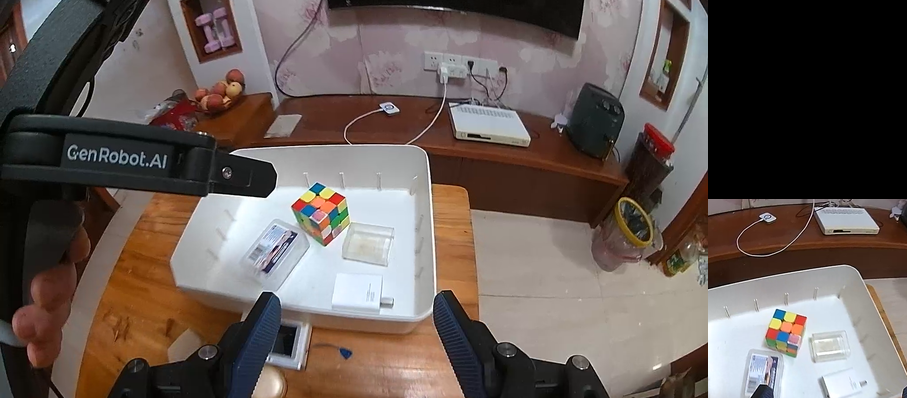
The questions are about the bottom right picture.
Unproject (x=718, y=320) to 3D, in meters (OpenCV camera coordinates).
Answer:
(-0.170, 0.036, 0.361)

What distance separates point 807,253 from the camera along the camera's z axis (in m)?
1.00

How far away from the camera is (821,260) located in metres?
1.07

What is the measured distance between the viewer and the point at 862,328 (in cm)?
35.3

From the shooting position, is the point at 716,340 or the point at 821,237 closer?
the point at 716,340

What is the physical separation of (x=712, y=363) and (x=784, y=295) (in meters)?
0.18

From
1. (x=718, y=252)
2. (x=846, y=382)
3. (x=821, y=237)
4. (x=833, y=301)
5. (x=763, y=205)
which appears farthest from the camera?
(x=763, y=205)

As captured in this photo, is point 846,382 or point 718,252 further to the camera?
point 718,252

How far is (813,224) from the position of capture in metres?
1.04

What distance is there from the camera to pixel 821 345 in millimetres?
349

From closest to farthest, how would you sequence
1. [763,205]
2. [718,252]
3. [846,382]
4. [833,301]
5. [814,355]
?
1. [846,382]
2. [814,355]
3. [833,301]
4. [718,252]
5. [763,205]

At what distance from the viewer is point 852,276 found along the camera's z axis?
360mm

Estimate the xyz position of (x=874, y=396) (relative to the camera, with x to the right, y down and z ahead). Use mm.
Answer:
(112, 165, 301)

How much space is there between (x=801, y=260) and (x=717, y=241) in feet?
1.46

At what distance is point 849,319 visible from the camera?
38.6 cm

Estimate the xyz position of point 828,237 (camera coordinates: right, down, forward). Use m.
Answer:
(0.097, -0.309, 0.989)

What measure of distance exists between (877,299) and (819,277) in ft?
0.51

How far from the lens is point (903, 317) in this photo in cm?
119.4

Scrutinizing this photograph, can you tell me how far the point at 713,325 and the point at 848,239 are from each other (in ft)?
2.70

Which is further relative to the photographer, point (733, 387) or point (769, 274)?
point (769, 274)

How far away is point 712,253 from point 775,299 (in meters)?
0.66

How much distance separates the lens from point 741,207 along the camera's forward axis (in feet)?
3.54

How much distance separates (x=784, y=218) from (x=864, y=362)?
0.93m
